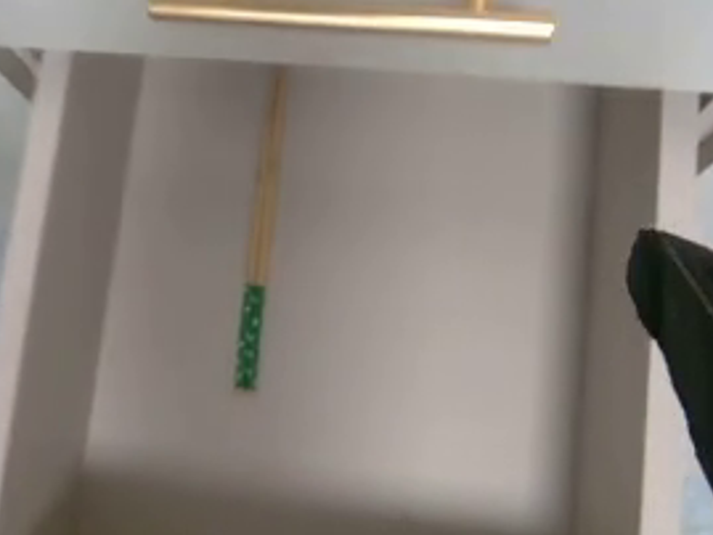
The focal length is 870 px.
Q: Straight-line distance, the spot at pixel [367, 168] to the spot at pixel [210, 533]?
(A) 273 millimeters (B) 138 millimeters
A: A
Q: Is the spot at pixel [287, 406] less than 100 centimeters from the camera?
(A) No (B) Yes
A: B
